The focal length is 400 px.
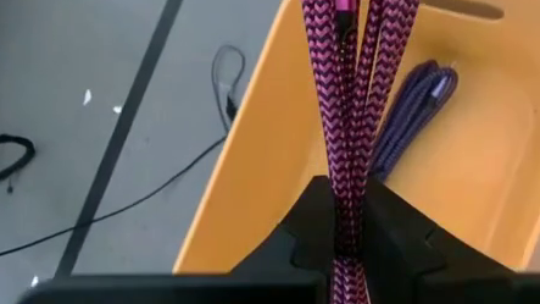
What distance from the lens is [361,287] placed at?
9.8 centimetres

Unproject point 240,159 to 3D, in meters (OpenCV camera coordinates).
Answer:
(-0.014, 0.003, 0.202)

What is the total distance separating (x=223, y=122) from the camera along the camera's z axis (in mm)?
1320

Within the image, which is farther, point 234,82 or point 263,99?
point 234,82

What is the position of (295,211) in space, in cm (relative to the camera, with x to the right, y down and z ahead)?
(0.6, 1.2, 8.3)

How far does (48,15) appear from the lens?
5.894ft

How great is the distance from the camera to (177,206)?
1356 mm

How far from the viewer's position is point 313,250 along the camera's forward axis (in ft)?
0.217

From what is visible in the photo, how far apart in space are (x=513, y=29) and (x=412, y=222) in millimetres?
134

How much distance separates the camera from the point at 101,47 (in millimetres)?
1620

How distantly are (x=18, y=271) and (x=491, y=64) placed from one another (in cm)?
188.8

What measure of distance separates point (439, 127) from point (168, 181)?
124.9cm

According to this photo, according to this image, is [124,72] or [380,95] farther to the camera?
[124,72]

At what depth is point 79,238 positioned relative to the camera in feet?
5.034

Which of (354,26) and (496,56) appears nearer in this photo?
(354,26)

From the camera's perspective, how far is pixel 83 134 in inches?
62.82

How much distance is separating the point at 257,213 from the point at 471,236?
0.119 meters
